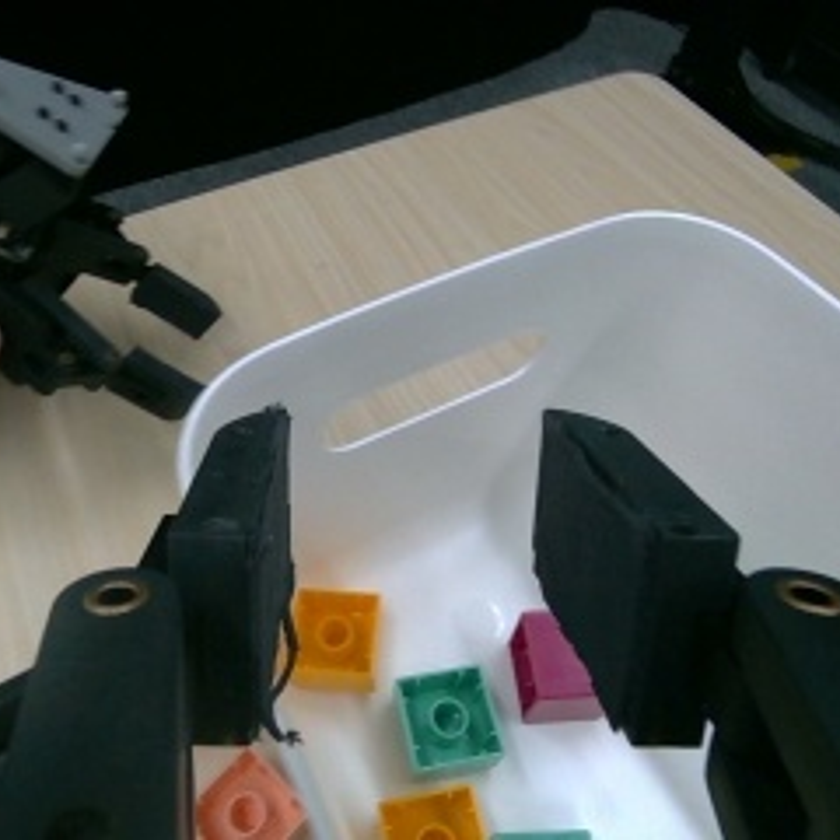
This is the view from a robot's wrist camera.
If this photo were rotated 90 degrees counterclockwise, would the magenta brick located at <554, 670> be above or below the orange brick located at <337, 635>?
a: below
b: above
b
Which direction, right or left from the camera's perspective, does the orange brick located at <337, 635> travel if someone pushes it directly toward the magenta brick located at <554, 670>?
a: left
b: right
b
